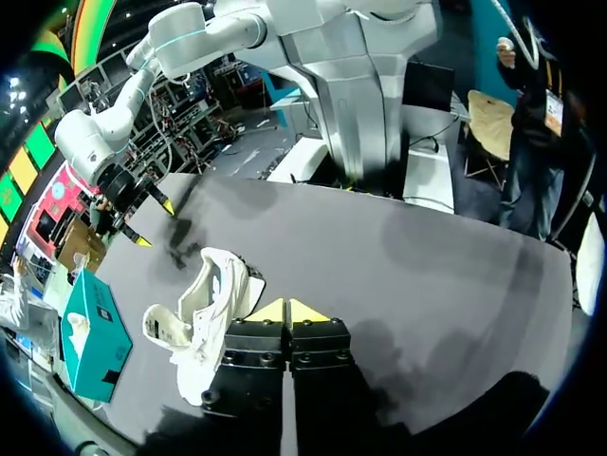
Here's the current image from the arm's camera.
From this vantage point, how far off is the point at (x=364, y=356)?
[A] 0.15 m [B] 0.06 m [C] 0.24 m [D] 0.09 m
[C]
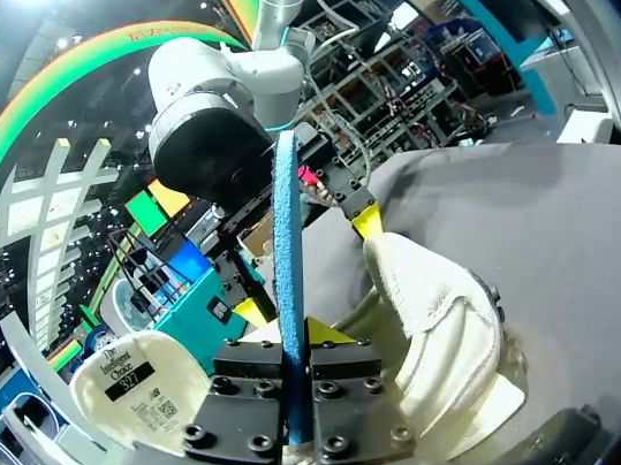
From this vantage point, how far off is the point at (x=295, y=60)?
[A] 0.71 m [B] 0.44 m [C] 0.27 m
[C]
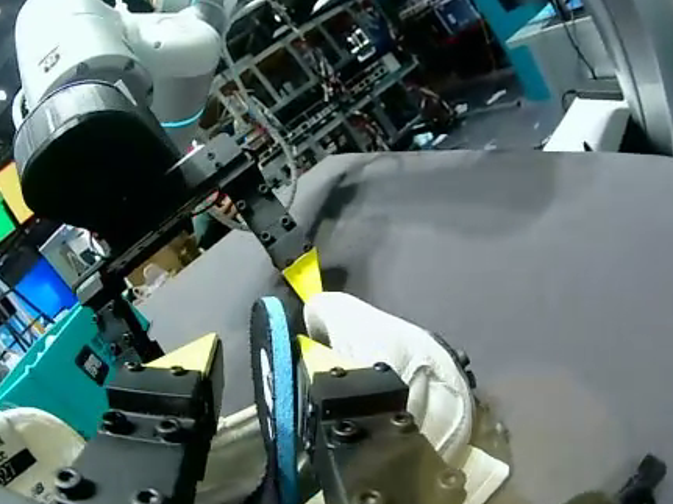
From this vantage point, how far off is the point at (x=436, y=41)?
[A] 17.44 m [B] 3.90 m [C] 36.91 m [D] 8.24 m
[B]
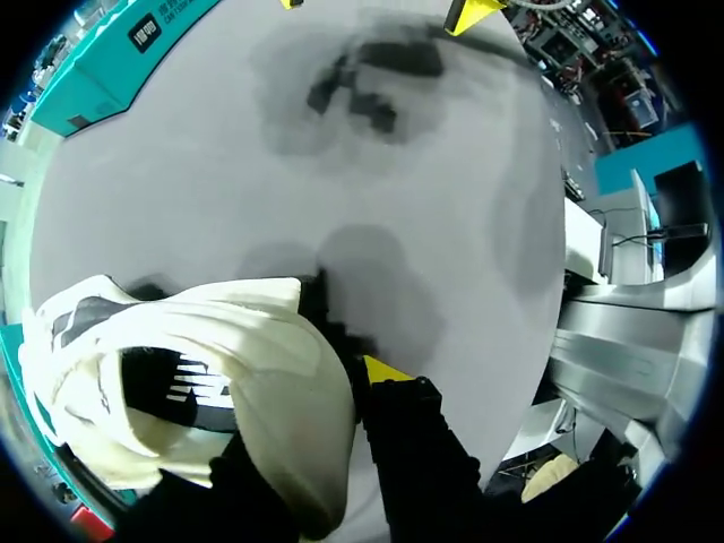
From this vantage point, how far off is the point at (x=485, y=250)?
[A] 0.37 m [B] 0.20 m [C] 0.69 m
[B]
